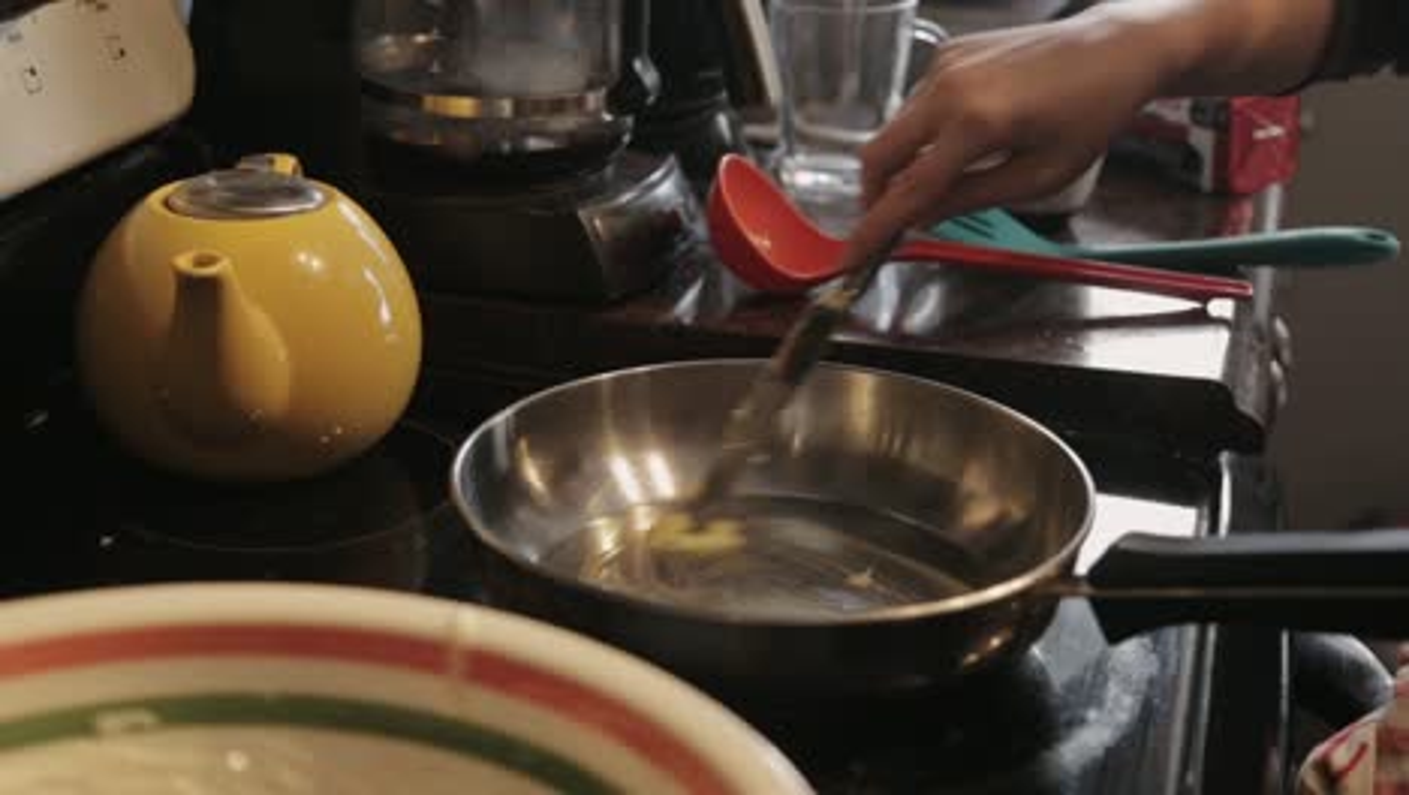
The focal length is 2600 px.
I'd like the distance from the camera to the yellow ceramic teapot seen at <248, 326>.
107.9 centimeters

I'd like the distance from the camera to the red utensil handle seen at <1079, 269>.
135.5 centimeters

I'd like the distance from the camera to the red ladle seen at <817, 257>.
136.9 centimeters

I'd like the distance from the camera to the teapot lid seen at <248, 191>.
114.7 centimeters

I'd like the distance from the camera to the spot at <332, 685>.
83.9 centimeters

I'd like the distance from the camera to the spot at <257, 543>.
110.0 centimeters

